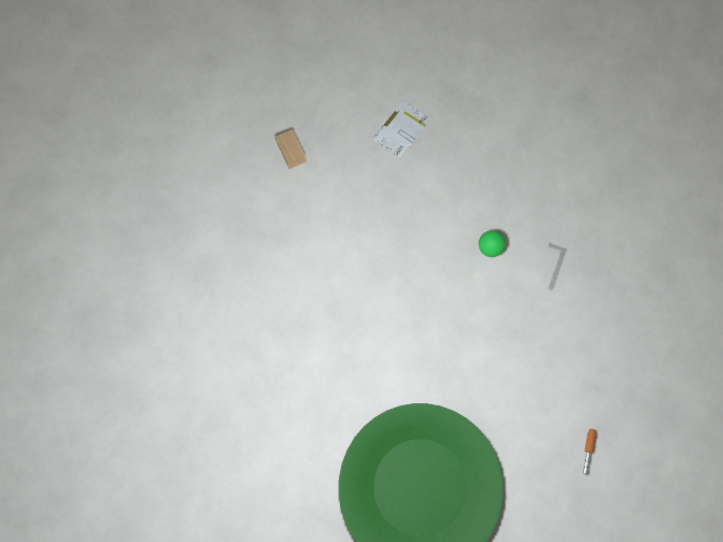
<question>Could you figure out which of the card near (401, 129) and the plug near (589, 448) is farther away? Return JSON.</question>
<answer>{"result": "card"}</answer>
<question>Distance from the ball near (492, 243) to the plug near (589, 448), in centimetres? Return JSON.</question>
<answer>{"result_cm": 31}</answer>
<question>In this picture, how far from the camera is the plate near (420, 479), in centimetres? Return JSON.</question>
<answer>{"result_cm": 99}</answer>
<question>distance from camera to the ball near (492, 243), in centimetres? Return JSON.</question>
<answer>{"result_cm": 105}</answer>
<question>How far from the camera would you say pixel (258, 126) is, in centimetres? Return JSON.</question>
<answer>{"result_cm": 116}</answer>
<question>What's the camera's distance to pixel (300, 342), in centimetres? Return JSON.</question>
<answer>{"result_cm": 105}</answer>
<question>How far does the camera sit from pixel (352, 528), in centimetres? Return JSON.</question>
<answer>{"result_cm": 95}</answer>
